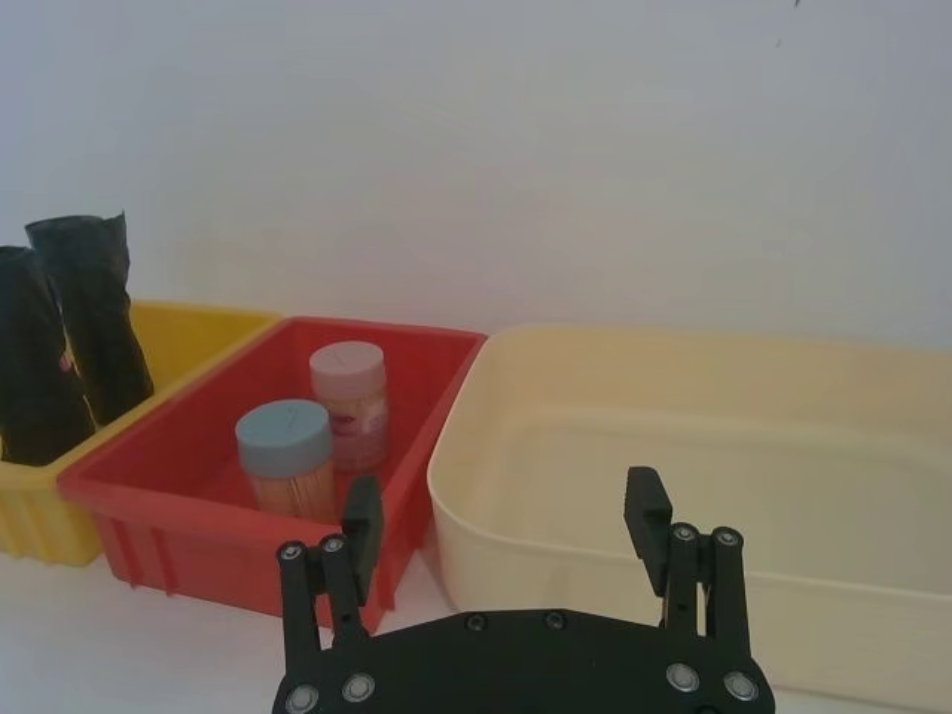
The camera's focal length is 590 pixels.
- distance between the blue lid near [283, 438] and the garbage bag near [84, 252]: 22 centimetres.
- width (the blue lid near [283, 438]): 5 centimetres.
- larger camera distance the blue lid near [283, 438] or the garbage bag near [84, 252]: The garbage bag.
